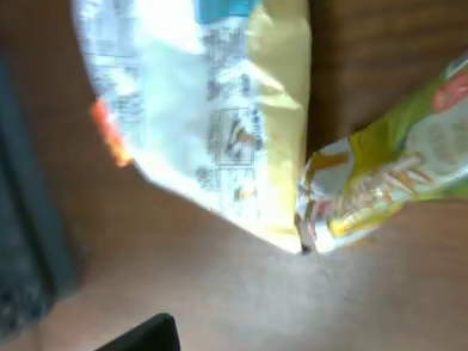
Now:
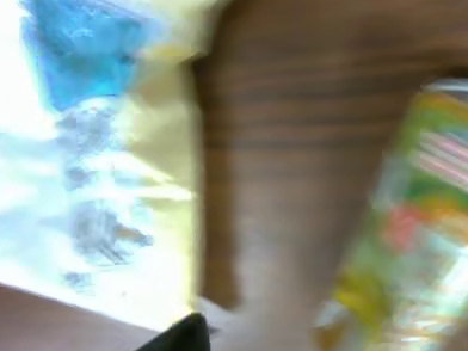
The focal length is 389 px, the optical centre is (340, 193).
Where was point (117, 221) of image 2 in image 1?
[240, 126]
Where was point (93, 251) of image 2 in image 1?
[220, 152]
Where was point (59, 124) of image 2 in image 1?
[204, 39]
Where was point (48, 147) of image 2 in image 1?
[194, 61]
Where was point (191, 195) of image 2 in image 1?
[298, 106]
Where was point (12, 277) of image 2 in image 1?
[159, 170]
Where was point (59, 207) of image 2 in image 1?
[197, 113]
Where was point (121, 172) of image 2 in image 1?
[246, 83]
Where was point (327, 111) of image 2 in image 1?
[430, 21]
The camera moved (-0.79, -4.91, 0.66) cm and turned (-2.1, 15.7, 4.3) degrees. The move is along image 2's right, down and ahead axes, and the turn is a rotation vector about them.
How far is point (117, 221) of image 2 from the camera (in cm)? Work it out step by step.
Same point in image 1: (240, 126)
Lens distortion: small
Corrected for the turn = (240, 126) rotated by (2.1, -15.7, -4.3) degrees = (107, 115)
Parallax in y = 115 - 221 = -106 px
Pixels from centre = 115 - 193 = -78 px
Depth = (focal length * move down - pixels from centre * move ahead) / parallax = (389 * (-4.91) - (-78) * 0.66) / (-106) = (-1909.99 - (-51.48)) / (-106) = -1858.51 / (-106) = 17.5 cm
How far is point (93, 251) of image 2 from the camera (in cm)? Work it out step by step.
Same point in image 1: (220, 152)
Lens distortion: small
Corrected for the turn = (220, 152) rotated by (2.1, -15.7, -4.3) degrees = (84, 146)
Parallax in y = 146 - 251 = -105 px
Pixels from centre = 146 - 193 = -47 px
Depth = (focal length * move down - pixels from centre * move ahead) / parallax = (389 * (-4.91) - (-47) * 0.66) / (-105) = (-1909.99 - (-31.02)) / (-105) = -1878.97 / (-105) = 17.9 cm
